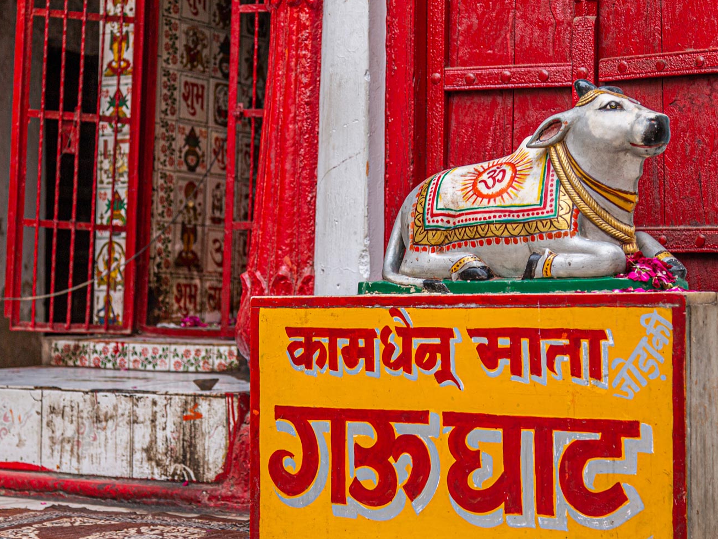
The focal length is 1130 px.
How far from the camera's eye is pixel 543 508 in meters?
2.54

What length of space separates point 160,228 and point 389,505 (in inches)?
139

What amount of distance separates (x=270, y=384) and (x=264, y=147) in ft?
3.72

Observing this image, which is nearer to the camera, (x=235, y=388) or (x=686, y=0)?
(x=686, y=0)

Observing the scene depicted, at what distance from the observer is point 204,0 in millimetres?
6250

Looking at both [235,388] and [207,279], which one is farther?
[207,279]

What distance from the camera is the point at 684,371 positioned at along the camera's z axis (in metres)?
2.42

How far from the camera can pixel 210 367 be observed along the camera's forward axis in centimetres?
531

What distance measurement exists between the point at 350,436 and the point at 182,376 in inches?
87.9

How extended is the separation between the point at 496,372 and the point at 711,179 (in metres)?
1.11

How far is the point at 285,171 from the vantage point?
3655 mm

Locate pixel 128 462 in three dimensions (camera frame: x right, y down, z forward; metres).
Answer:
(-0.79, 0.66, 3.82)

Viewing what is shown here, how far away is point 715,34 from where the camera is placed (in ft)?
10.9

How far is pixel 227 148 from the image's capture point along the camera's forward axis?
6.06m

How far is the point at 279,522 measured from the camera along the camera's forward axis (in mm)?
2833

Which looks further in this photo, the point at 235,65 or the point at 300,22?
the point at 235,65

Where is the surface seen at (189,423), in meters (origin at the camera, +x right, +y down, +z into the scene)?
(-0.57, 0.51, 3.73)

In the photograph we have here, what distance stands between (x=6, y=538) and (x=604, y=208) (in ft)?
6.01

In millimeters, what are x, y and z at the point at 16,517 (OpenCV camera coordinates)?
(-1052, 760, 3421)

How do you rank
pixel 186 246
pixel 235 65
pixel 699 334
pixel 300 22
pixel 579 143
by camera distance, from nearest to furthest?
pixel 699 334 < pixel 579 143 < pixel 300 22 < pixel 235 65 < pixel 186 246

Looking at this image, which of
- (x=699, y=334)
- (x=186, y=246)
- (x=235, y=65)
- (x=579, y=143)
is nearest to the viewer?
(x=699, y=334)

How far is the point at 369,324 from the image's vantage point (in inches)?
109

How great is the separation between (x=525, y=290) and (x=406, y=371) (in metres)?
0.36
